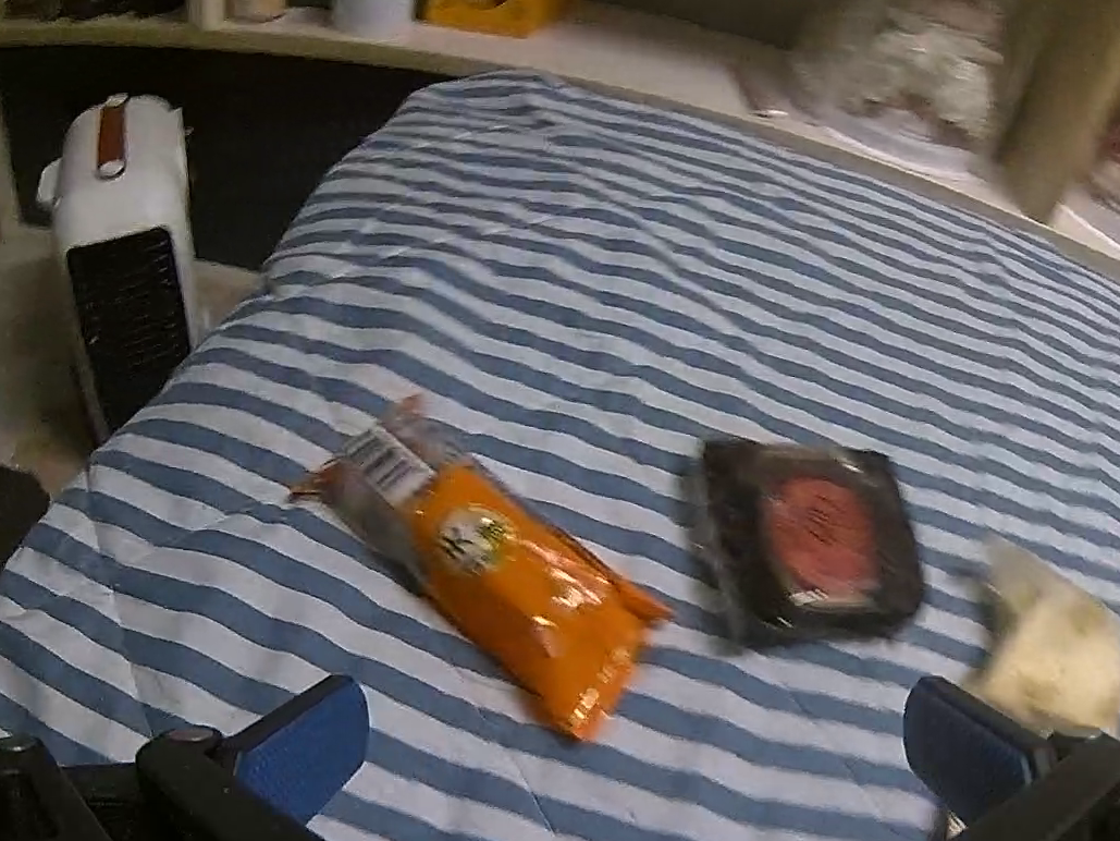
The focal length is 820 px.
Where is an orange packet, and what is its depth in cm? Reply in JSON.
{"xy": [514, 582], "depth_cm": 24.4}
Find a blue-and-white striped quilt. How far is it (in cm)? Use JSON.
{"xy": [598, 281], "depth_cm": 37.7}
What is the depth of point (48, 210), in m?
0.415
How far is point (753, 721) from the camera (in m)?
0.265
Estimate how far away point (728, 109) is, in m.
0.546
